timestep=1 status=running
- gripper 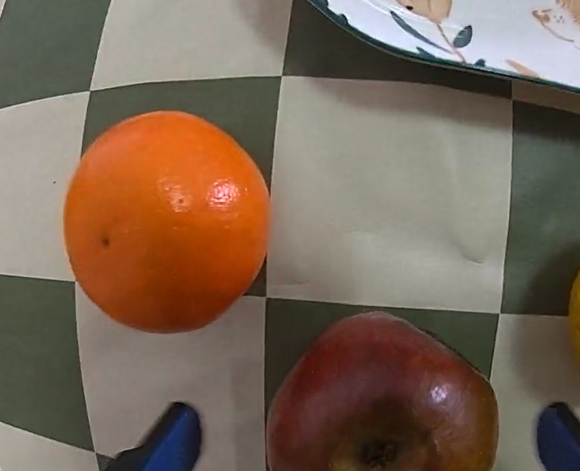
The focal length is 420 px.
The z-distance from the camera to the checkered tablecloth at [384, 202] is 132 mm.
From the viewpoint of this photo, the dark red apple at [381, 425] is 82 mm away.
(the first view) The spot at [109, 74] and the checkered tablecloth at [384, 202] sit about 117 mm from each other.
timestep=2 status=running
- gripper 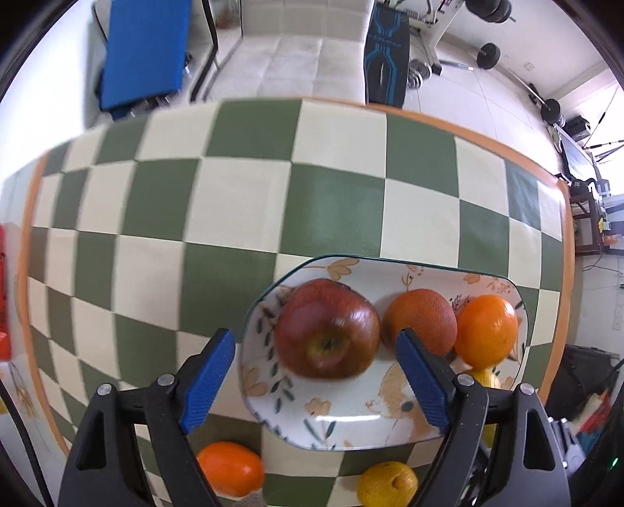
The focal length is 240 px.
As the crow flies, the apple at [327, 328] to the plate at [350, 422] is 115 mm.
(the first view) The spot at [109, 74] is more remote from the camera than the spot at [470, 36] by 34 mm.
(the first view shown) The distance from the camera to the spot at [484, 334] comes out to 127 mm.
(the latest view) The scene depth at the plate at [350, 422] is 168 mm.
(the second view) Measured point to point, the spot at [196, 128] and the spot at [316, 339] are 204 mm apart.
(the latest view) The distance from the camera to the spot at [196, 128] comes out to 174 mm.
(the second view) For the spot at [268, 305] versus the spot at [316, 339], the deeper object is the spot at [268, 305].
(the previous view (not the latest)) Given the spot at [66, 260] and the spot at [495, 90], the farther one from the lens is the spot at [66, 260].
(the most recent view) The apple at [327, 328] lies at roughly 116 mm from the camera.
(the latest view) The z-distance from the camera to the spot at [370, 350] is 120 mm.
